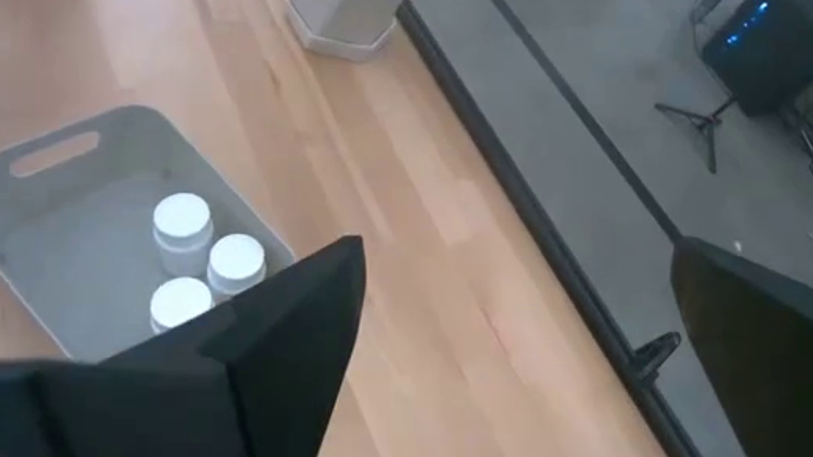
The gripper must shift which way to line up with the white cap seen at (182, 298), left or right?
Left

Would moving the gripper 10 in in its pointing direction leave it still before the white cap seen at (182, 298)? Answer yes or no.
No

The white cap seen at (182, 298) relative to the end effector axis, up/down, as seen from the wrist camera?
5.1 in down

